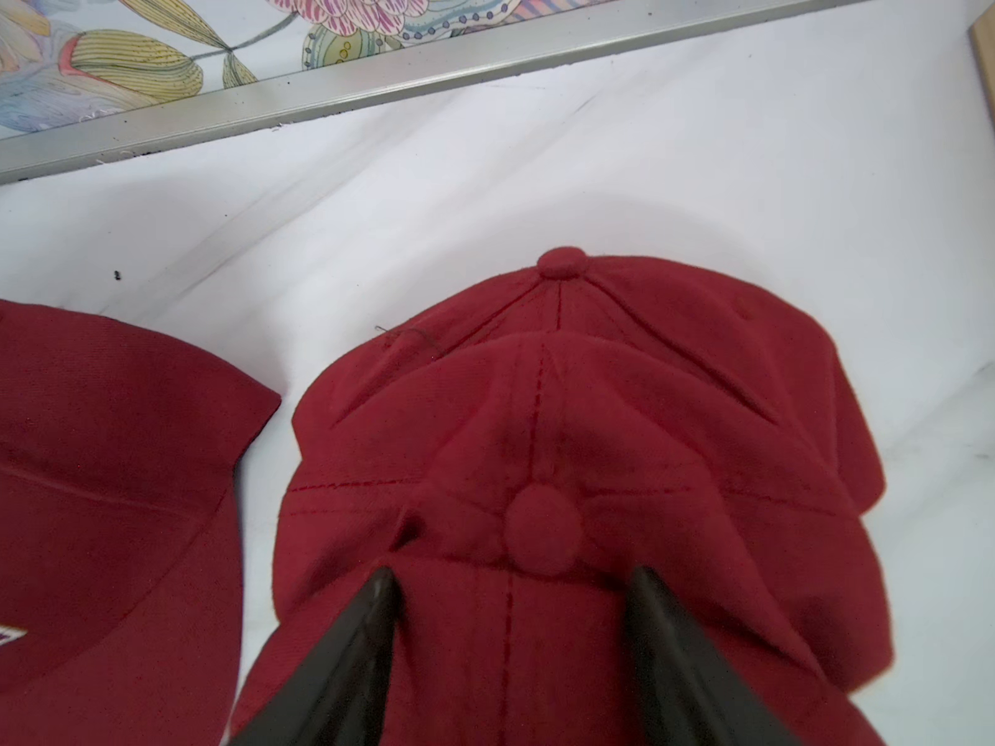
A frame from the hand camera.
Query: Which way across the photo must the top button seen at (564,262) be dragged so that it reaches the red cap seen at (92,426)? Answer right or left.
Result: Left
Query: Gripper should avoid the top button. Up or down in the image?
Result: Down
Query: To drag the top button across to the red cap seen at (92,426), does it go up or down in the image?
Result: Down
